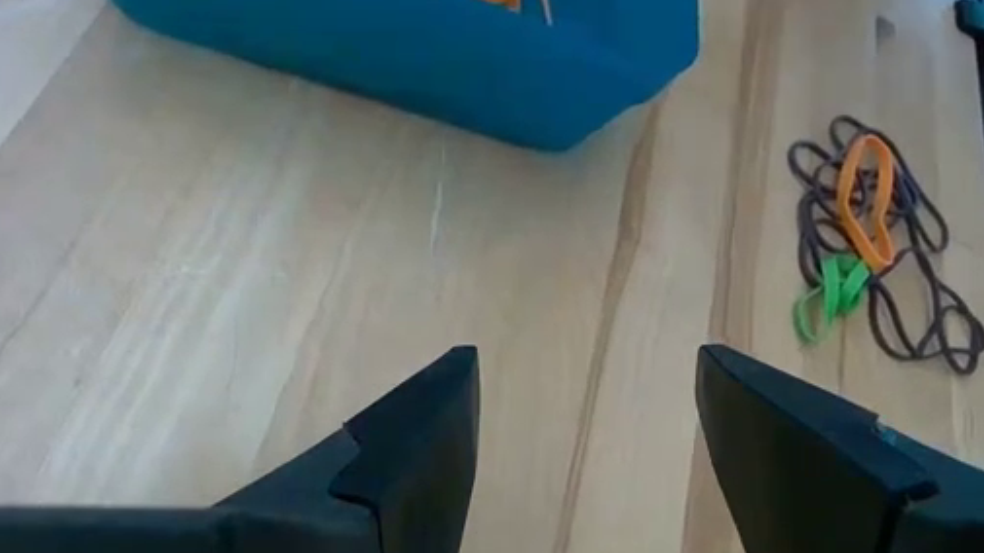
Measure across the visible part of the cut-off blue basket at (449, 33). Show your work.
True size ≈ 16.6 cm
Edge pixels: (166, 33), (696, 33)
Size in pixels = 696 - 166 = 530 px
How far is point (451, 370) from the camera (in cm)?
9.3
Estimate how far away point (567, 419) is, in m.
0.213
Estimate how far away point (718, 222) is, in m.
0.270
